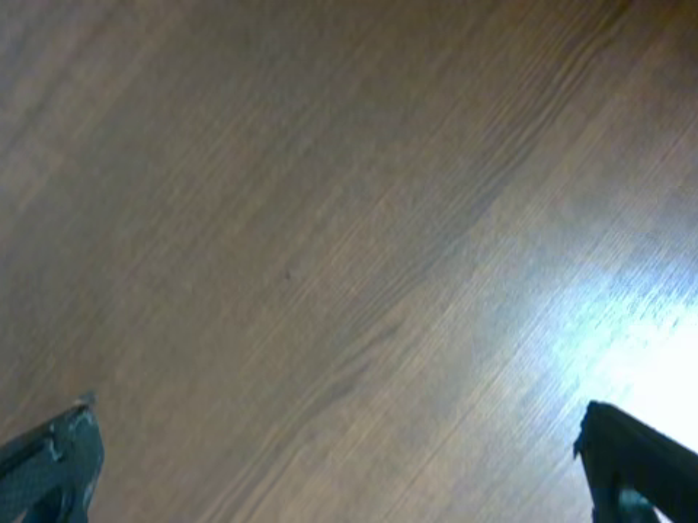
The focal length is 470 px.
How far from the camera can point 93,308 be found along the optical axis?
1.098 feet

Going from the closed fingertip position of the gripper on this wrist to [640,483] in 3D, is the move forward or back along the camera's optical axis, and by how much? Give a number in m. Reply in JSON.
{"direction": "back", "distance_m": 0.017}

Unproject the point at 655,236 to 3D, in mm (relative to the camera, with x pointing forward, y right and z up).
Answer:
(344, 217, 18)

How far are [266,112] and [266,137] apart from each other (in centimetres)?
1.9

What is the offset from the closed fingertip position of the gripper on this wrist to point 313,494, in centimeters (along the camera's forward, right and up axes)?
(22.9, -2.0, -12.6)

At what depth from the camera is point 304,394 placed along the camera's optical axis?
0.331 metres

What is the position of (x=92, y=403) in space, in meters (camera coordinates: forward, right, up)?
(0.328, -0.184, -0.102)

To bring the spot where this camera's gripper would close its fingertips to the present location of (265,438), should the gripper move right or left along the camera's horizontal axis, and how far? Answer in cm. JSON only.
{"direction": "left", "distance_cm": 5.4}

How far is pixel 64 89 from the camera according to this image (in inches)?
13.85

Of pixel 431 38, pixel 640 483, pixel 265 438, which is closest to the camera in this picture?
pixel 640 483

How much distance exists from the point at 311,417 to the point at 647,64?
357mm

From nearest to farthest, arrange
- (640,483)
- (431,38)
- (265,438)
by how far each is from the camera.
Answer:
(640,483) < (265,438) < (431,38)

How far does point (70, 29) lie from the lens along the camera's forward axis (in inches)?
14.03

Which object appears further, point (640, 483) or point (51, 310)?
point (51, 310)

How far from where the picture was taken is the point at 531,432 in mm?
329

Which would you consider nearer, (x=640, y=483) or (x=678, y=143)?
(x=640, y=483)

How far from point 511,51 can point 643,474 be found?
13.69 inches

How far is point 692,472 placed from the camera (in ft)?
0.223

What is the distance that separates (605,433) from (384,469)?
265 millimetres

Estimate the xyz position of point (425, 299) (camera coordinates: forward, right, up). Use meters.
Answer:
(0.338, 0.053, -0.027)

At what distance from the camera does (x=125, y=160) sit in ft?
1.137

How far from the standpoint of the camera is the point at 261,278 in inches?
13.32

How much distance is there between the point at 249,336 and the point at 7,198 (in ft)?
0.699

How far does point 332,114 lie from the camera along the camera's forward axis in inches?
13.82

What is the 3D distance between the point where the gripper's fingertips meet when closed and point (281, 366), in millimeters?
245

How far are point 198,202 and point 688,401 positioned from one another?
1.218ft
